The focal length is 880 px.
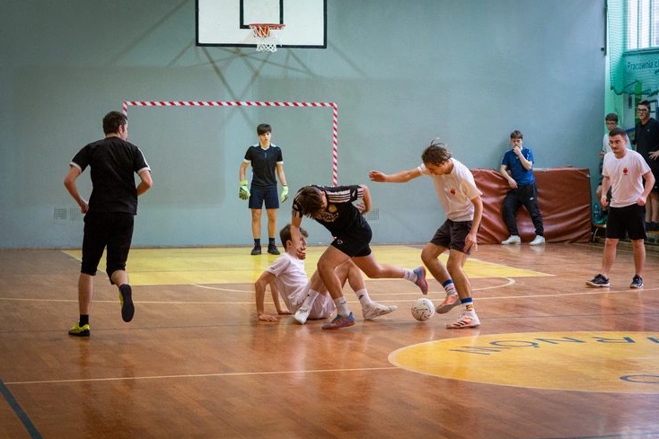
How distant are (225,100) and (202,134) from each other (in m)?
0.79

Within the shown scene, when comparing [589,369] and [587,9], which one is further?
[587,9]

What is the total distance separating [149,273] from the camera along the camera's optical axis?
12273 millimetres

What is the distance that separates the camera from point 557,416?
4.94m

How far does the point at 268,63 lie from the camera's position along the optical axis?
17045 millimetres

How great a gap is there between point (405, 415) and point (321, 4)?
12.6 m

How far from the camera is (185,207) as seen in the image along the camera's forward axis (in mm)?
16773

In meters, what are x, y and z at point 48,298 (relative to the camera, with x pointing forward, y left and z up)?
(9.72, 3.09, -0.87)

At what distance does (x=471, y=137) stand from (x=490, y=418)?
44.9ft

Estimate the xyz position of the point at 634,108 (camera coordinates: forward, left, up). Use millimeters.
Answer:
(18380, -6324, 2310)

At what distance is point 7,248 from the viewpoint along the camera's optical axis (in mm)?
15966

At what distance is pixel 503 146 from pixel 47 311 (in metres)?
11.7

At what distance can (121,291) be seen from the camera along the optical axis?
7.14 meters

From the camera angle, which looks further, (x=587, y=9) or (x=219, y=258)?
(x=587, y=9)

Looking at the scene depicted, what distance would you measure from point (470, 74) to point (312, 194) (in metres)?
11.5

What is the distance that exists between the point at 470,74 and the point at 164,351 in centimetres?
1262

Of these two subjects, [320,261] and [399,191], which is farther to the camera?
[399,191]

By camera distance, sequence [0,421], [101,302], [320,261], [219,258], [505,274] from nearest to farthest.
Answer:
[0,421] < [320,261] < [101,302] < [505,274] < [219,258]

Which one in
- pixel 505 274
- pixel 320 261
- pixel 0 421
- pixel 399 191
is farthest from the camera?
pixel 399 191

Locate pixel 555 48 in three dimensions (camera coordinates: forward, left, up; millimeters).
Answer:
(18579, -4736, 3597)

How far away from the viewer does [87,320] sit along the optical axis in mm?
7540

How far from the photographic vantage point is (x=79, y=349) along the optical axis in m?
6.90

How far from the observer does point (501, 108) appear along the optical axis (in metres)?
18.3
